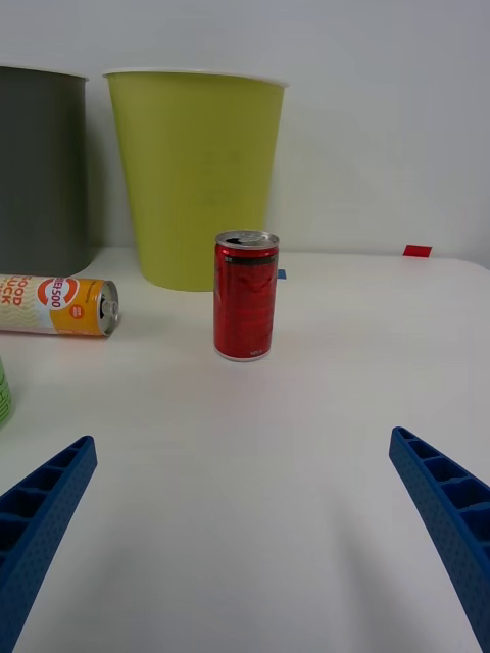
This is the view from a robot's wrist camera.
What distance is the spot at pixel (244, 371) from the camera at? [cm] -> It's 34.4 cm away.
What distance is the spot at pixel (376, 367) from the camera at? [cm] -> It's 35.8 cm away.
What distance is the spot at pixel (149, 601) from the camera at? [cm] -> It's 17.9 cm away.
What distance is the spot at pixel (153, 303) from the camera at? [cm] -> It's 45.9 cm away.
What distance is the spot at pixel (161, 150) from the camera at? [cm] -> It's 41.1 cm away.
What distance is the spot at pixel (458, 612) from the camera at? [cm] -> It's 18.0 cm away.
